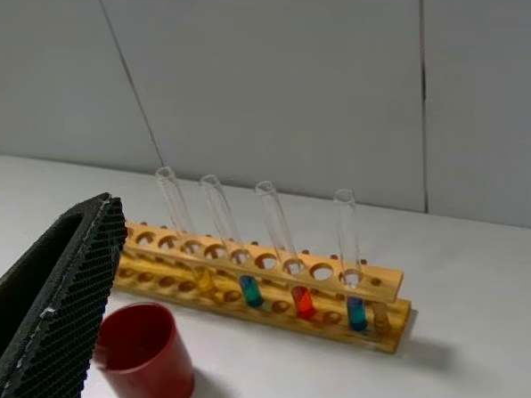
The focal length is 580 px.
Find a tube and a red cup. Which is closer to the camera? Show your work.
Tube: pixel (292, 266), depth ≈ 57.1 cm
Red cup: pixel (145, 382), depth ≈ 51.5 cm
Comparison: 51.5 < 57.1
Closer to the camera: red cup
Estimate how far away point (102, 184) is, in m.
0.888
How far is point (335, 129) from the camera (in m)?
0.692
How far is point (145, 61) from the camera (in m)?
0.736
